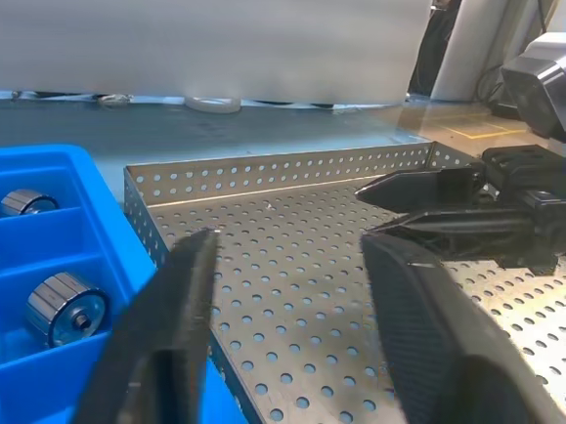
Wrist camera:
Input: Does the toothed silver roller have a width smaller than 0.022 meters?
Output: No
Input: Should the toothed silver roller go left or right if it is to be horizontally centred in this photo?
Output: Right
